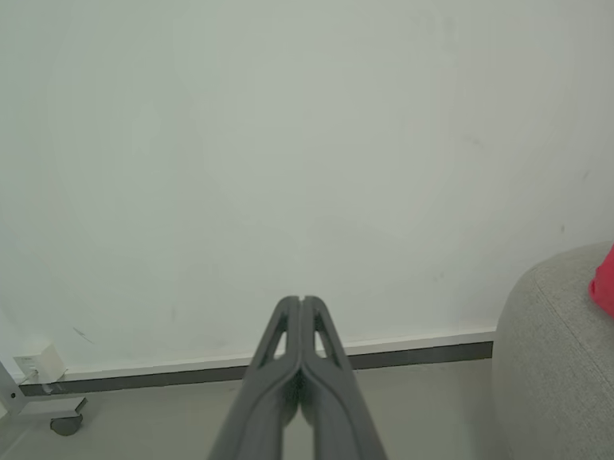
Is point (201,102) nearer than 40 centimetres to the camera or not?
No
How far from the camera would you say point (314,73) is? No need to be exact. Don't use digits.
Sixty-two centimetres
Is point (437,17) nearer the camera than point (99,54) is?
Yes
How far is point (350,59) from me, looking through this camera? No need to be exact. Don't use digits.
Sixty-one centimetres
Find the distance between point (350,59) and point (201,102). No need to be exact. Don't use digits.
Twenty-five centimetres
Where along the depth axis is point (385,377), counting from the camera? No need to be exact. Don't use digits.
Seventy-seven centimetres
